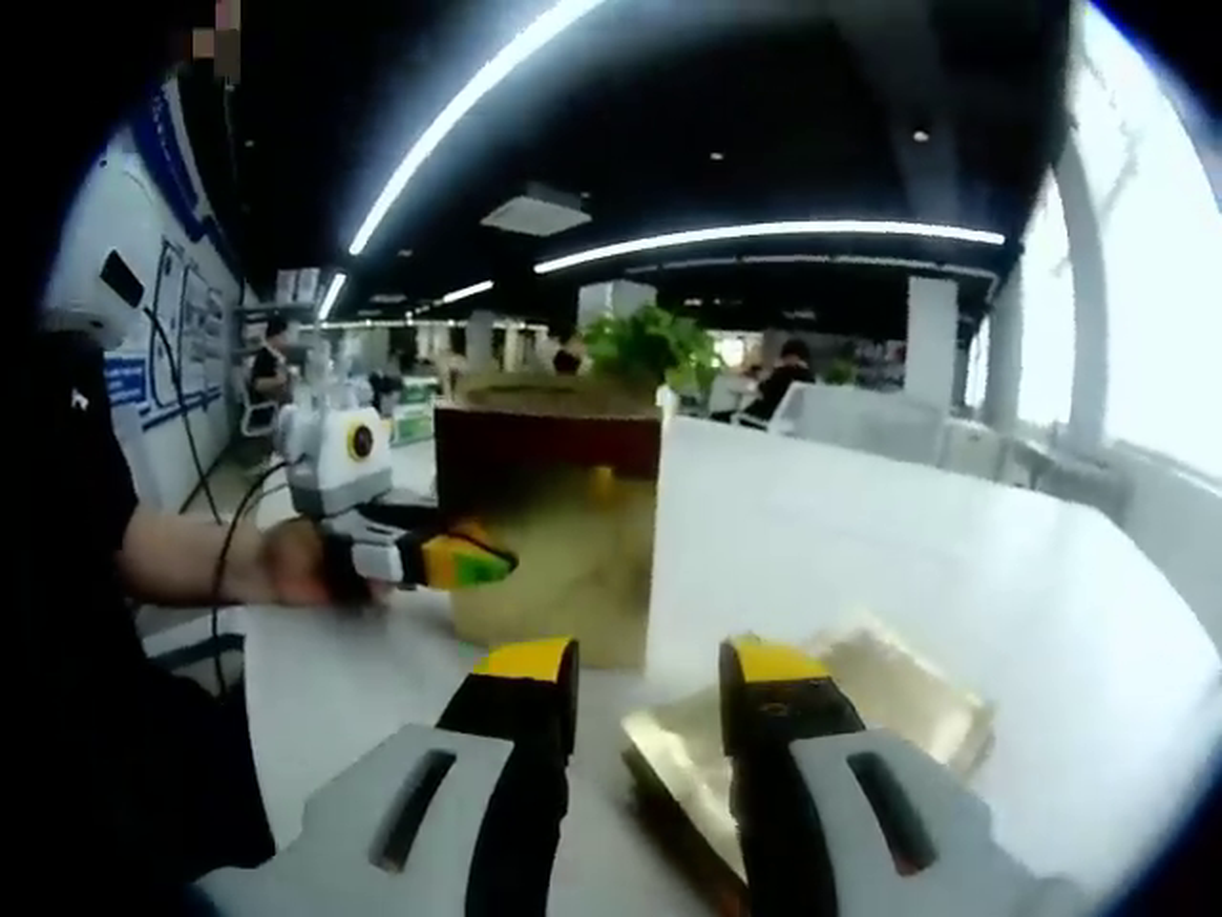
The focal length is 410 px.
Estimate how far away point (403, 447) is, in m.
0.712
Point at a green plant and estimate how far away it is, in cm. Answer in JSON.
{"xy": [646, 348], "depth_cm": 90.6}
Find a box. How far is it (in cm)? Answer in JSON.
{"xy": [545, 457], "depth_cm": 19.7}
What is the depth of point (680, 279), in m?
5.189
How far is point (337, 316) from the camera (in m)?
4.267
